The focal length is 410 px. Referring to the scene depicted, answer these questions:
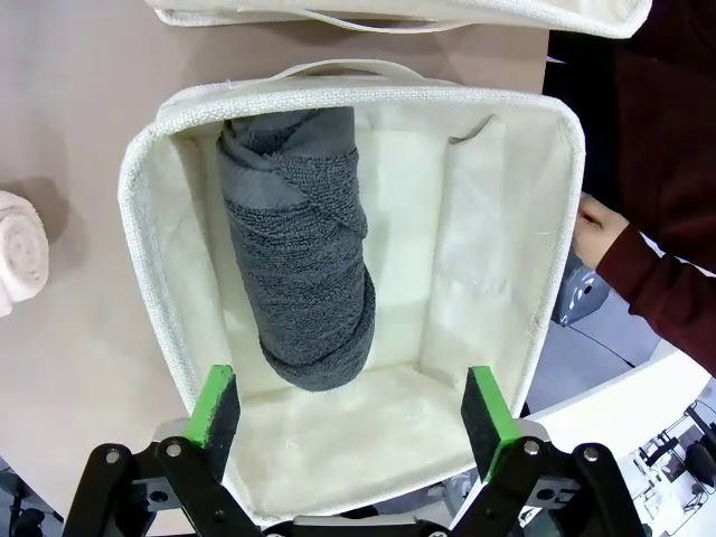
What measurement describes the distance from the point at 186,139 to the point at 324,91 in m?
0.114

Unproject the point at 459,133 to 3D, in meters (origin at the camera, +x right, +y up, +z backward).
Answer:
(0.069, 0.099, -0.265)

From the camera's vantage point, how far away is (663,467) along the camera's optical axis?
2210 millimetres

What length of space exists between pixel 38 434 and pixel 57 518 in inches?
84.33

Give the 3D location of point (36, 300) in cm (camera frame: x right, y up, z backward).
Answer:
(-25.0, -1.9, -24.5)

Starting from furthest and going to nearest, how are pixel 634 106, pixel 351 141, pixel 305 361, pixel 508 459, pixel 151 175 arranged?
pixel 634 106, pixel 305 361, pixel 351 141, pixel 151 175, pixel 508 459

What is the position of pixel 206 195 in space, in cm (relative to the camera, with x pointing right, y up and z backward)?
(-9.7, 5.2, -24.3)

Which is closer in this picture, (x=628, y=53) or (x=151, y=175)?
(x=151, y=175)

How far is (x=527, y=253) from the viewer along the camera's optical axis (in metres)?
0.253

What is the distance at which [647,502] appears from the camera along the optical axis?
6.553 ft

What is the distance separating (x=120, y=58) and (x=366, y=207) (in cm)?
19.8

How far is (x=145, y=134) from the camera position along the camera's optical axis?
0.405 feet

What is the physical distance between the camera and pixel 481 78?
0.857 ft

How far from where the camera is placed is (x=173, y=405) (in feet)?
1.102

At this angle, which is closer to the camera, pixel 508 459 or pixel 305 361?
pixel 508 459

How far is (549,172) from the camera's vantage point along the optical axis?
0.694ft

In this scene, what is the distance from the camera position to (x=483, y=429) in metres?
0.114

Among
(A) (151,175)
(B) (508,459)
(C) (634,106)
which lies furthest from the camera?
(C) (634,106)

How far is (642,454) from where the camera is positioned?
229.6 cm

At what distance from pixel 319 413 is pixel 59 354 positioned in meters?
0.234

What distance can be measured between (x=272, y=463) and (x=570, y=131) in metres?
0.306

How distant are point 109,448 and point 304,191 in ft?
0.429

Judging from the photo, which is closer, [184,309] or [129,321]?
[184,309]
